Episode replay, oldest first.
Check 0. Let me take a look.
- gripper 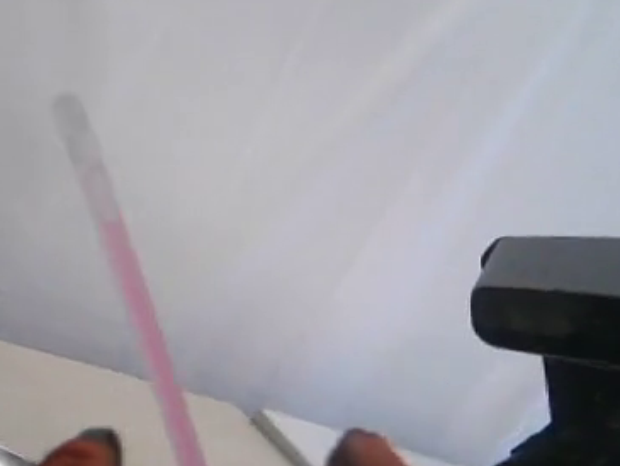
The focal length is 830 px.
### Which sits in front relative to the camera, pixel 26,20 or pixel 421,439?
pixel 26,20

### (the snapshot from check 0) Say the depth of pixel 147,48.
92cm

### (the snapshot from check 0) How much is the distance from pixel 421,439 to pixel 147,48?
92cm

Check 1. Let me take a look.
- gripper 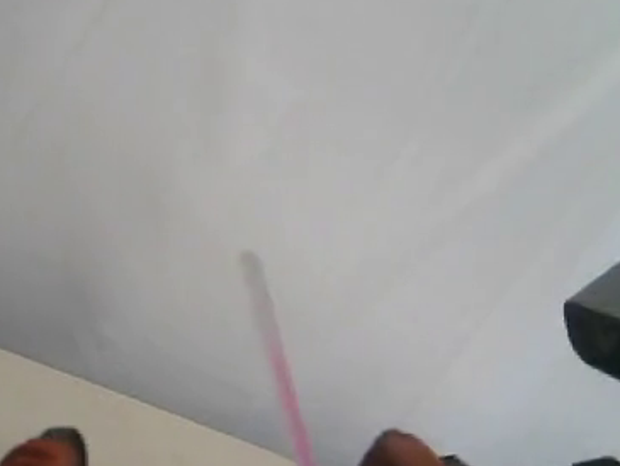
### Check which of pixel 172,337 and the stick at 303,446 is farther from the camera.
the stick at 303,446

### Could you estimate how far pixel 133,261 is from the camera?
94cm

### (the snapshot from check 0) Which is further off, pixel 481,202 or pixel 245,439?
pixel 481,202

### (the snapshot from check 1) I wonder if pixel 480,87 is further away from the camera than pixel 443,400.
nope

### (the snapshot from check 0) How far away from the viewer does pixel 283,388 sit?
126cm

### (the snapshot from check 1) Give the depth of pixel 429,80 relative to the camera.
104cm

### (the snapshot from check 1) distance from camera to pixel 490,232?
117cm

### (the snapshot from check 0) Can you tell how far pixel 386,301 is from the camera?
132cm

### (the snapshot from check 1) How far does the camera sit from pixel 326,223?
105cm

